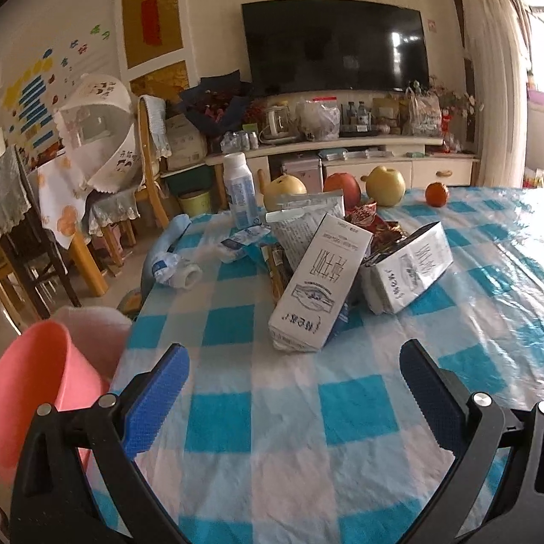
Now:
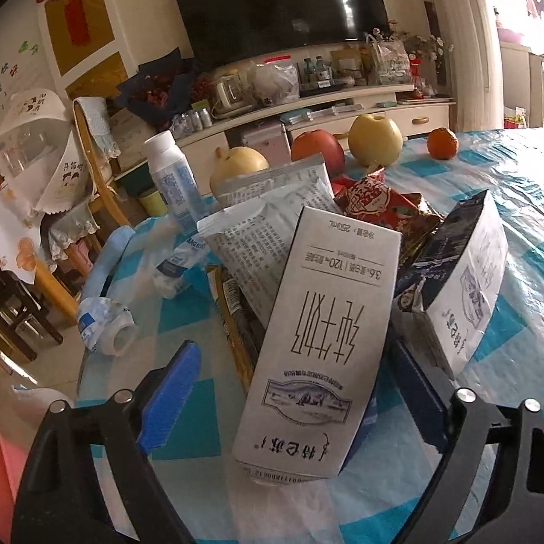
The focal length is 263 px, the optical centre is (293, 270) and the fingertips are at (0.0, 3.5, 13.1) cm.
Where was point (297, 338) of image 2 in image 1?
[313, 268]
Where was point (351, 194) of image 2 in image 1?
[353, 214]
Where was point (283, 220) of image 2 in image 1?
[314, 221]
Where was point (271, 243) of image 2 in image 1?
[306, 231]
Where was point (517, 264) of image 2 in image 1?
[461, 273]
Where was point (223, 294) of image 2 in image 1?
[272, 256]
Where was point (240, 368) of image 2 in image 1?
[275, 292]
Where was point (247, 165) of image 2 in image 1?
[293, 188]
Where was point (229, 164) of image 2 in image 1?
[280, 185]
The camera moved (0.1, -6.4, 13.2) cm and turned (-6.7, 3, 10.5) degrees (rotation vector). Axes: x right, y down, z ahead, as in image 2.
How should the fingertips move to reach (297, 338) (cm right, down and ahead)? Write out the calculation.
Match in image 1: (313, 268)
Lens distortion: small
Without the rotation = (313, 268) rotated by (6.7, -3, -10.5) degrees = (296, 235)
Parallax in y = 235 − 338 = -103 px
Pixels from centre = 235 − 270 = -35 px
Depth = (focal length × move down − pixels from centre × move ahead) / parallax = (263 × (-6.4) − (-35) × 13.2) / (-103) = (-1683.2 − (-462)) / (-103) = -1221.2 / (-103) = 11.9 cm
Right of the camera = (x − centre x) × depth / focal length = (297 − 293) × 11.9 / 263 = 0.2 cm
Down from the camera = (y − centre y) × depth / focal length = (338 − 270) × 11.9 / 263 = 3.1 cm
Offset = (right, down, depth) − fingertips = (0.2, 3.1, 11.9) − (0.0, 3.5, 13.1) = (0.2, -0.4, -1.2) cm
If I closed now, would that point be between the fingertips? yes
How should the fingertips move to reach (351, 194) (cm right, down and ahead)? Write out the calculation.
Match in image 1: (353, 214)
Lens distortion: small
Without the rotation = (353, 214) rotated by (6.7, -3, -10.5) degrees = (326, 173)
Parallax in x = 326 − 351 = -25 px
Pixels from centre = 326 − 293 = 33 px
Depth = (focal length × move right − pixels from centre × move ahead) / parallax = (263 × 0.1 − 33 × 13.2) / (-25) = (26.3 − 435.6) / (-25) = -409.3 / (-25) = 16.4 cm
Right of the camera ≈ 3.9 cm
Down from the camera ≈ -5.0 cm
Offset = (right, down, depth) − fingertips = (3.9, -5.0, 16.4) − (0.0, 3.5, 13.1) = (3.9, -8.5, 3.3) cm
If I closed now, would that point be between the fingertips? no
